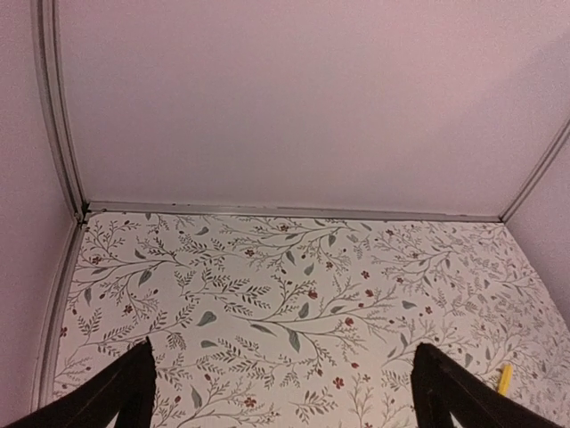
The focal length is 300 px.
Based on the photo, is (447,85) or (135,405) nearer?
(135,405)

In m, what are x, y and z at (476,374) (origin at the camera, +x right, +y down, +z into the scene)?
(0.347, 0.293, 0.415)

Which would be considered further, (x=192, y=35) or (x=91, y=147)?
(x=91, y=147)

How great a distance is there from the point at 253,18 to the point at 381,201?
47.9 centimetres

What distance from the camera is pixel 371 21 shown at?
1.258 feet

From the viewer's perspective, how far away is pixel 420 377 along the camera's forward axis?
0.09 metres

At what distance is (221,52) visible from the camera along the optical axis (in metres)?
0.39

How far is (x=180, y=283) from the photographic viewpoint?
17.34 inches

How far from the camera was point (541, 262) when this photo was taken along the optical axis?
0.69 m

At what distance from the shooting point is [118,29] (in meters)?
0.33

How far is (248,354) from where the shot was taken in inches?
15.19

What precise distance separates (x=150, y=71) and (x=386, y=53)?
0.36m

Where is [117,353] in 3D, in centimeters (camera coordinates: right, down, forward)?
(-22.1, 19.1, 33.5)

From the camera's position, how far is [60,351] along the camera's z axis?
0.31 m

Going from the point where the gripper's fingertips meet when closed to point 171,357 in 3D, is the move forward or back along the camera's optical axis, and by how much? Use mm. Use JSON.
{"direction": "forward", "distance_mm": 262}

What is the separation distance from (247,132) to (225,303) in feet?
0.90

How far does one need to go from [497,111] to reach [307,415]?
0.69m

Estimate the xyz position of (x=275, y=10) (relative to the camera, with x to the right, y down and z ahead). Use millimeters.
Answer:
(-10, -274, 356)

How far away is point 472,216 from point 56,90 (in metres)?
1.01

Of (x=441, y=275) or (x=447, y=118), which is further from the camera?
(x=441, y=275)

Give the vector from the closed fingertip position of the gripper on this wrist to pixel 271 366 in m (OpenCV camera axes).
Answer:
(-0.016, 0.161, 0.287)

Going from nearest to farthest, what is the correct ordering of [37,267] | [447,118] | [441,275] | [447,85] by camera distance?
[37,267]
[447,85]
[447,118]
[441,275]

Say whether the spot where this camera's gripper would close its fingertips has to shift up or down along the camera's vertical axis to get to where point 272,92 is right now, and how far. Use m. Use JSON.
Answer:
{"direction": "up", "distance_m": 0.235}

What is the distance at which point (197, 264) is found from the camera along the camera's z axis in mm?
472

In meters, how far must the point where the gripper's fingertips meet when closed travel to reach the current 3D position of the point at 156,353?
0.34

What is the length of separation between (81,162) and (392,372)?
62.7 cm

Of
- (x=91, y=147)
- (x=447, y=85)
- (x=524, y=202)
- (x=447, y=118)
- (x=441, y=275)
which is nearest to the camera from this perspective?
(x=91, y=147)
